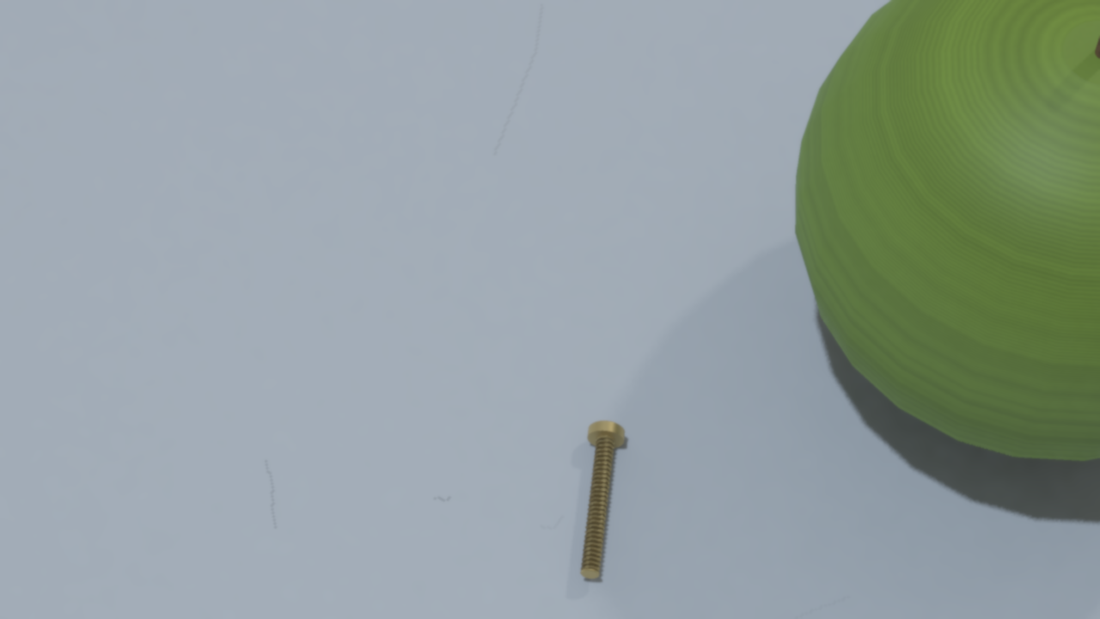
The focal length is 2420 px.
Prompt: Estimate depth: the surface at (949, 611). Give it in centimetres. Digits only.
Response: 36.0

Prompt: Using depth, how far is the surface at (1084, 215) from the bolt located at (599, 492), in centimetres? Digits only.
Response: 8.8

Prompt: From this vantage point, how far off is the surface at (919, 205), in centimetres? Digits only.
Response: 32.7

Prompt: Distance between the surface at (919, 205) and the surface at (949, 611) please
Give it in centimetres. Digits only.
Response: 6.8

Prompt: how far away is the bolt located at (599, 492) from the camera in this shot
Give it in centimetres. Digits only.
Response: 36.6

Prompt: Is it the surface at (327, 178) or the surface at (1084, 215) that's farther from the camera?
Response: surface at (327, 178)

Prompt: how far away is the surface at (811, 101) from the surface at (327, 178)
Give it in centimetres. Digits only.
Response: 8.3

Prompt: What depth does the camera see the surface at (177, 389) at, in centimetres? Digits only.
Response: 38.0

